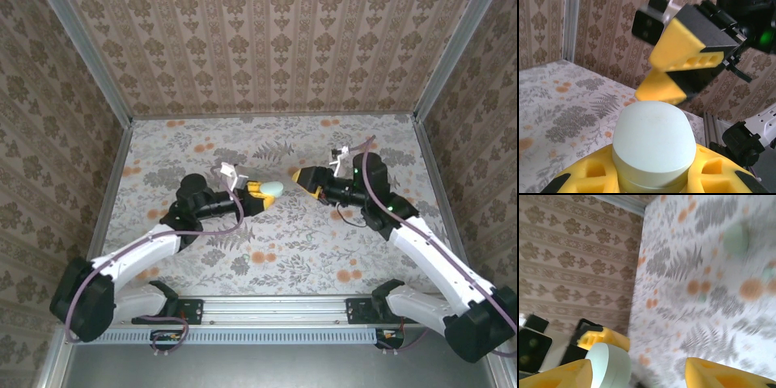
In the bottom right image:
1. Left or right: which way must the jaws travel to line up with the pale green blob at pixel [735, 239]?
right
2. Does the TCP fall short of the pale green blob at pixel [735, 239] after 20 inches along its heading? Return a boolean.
false
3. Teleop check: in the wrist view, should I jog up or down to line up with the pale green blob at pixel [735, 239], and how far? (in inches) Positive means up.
1.6
